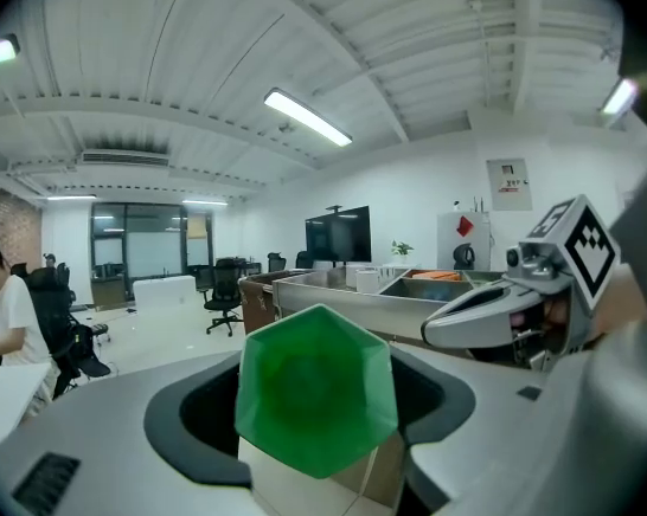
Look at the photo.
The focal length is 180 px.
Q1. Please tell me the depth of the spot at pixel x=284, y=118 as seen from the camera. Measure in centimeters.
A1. Roughly 190.7 centimeters from the viewpoint.

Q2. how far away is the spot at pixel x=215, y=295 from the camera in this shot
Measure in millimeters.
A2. I'd say 2445 millimeters.

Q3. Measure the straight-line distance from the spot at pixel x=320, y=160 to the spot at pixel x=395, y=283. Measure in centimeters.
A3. I'd say 323.3 centimeters.

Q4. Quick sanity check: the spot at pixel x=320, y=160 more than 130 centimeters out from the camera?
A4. Yes.

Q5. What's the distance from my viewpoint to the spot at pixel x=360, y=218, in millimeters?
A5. It's about 2126 millimeters away.

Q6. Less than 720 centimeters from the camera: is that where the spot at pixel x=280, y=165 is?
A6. Yes.

